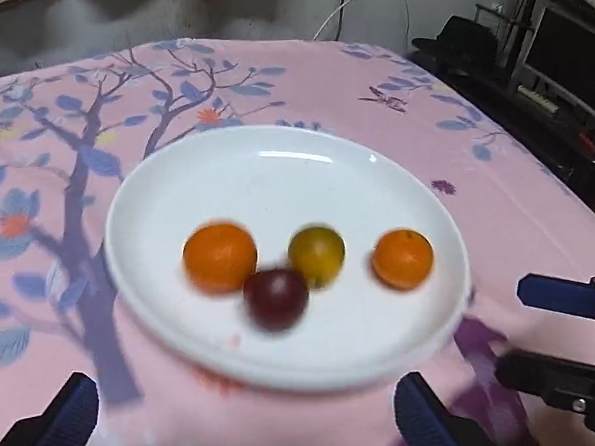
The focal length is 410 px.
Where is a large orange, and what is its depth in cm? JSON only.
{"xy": [219, 254], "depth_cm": 23.4}
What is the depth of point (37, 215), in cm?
29.2
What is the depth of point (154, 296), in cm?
24.0
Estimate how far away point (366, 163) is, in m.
0.34
